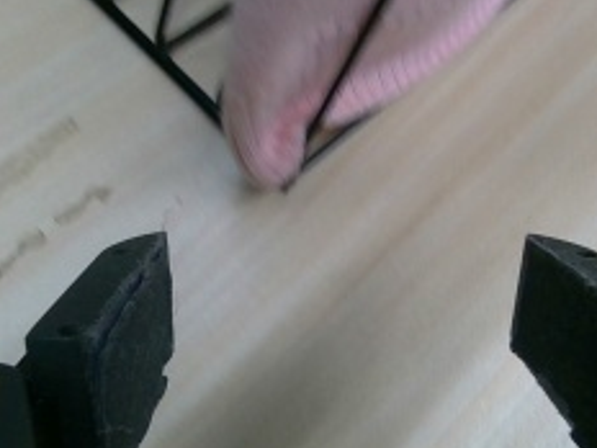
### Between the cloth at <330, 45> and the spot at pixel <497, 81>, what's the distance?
90 mm

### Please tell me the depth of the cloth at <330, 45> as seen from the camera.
134 mm

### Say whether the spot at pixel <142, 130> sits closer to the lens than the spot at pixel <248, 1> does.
No

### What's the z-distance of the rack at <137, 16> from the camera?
198 mm

